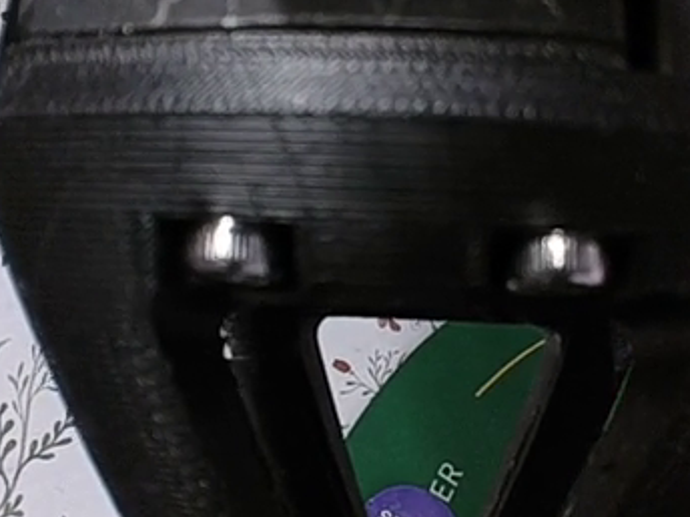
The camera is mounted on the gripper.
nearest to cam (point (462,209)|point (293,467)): point (462,209)
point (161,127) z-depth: 40 millimeters
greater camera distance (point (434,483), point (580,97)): point (434,483)
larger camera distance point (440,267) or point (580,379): point (580,379)
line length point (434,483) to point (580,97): 269 millimeters
